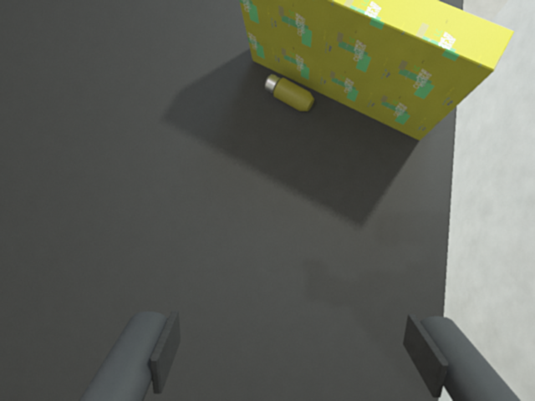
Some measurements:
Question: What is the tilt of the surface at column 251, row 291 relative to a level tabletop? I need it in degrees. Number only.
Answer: 0

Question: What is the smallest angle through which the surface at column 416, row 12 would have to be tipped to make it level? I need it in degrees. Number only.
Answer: 0

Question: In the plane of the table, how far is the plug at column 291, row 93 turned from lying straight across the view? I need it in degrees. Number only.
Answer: 33

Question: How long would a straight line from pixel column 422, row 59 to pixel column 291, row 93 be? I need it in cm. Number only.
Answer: 12.7

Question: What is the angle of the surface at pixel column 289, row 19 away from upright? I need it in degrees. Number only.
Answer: 0

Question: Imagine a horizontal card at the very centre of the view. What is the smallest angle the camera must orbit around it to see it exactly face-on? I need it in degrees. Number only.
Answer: 11

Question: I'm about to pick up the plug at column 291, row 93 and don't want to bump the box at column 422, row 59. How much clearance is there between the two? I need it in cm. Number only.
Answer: 0.8

